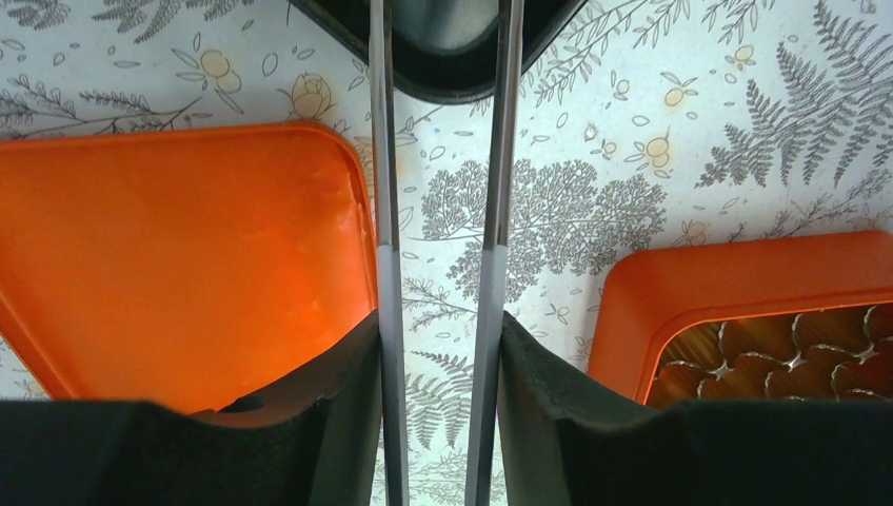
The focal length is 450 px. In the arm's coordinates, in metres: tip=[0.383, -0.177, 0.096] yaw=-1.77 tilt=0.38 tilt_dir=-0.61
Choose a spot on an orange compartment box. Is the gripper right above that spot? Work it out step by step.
Orange compartment box: at (727, 316)
Where the gripper would land: (416, 205)
Error right in the image ≈ 0.136 m
Error up in the image ≈ -0.037 m
Image right, in the arm's axes = (cos(yaw), sin(yaw)) = (cos(-1.77), sin(-1.77)) = (-0.198, -0.980)
Image up, in the arm's axes = (-sin(yaw), cos(yaw)) = (0.980, -0.198)
Move = error right × image right + error up × image up = 0.136 × (-0.198, -0.980) + (-0.037) × (0.980, -0.198) = (-0.063, -0.126) m
New position = tip + move = (0.383, -0.177) + (-0.063, -0.126) = (0.320, -0.303) m
Distance to move = √((-0.063)² + (-0.126)²) = 0.141 m
Lined up (within 0.02 m)? 0.141 ≥ 0.02, so no
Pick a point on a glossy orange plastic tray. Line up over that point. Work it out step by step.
Glossy orange plastic tray: at (187, 245)
Where the gripper would land: (416, 205)
Error right in the image ≈ -0.112 m
Error up in the image ≈ -0.013 m
Image right, in the arm's axes = (cos(yaw), sin(yaw)) = (cos(-1.77), sin(-1.77)) = (-0.198, -0.980)
Image up, in the arm's axes = (-sin(yaw), cos(yaw)) = (0.980, -0.198)
Move = error right × image right + error up × image up = -0.112 × (-0.198, -0.980) + (-0.013) × (0.980, -0.198) = (0.009, 0.112) m
New position = tip + move = (0.383, -0.177) + (0.009, 0.112) = (0.392, -0.065) m
Distance to move = √(0.009² + 0.112²) = 0.112 m
Lined up already (within 0.02 m)? 0.112 ≥ 0.02, so no
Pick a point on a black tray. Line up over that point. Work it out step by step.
Black tray: at (448, 76)
Where the gripper would land: (416, 205)
Error right in the image ≈ 0.013 m
Error up in the image ≈ 0.063 m
Image right, in the arm's axes = (cos(yaw), sin(yaw)) = (cos(-1.77), sin(-1.77)) = (-0.198, -0.980)
Image up, in the arm's axes = (-sin(yaw), cos(yaw)) = (0.980, -0.198)
Move = error right × image right + error up × image up = 0.013 × (-0.198, -0.980) + 0.063 × (0.980, -0.198) = (0.059, -0.025) m
New position = tip + move = (0.383, -0.177) + (0.059, -0.025) = (0.442, -0.202) m
Distance to move = √(0.059² + (-0.025)²) = 0.064 m
Lined up already (within 0.02 m)? 0.064 ≥ 0.02, so no
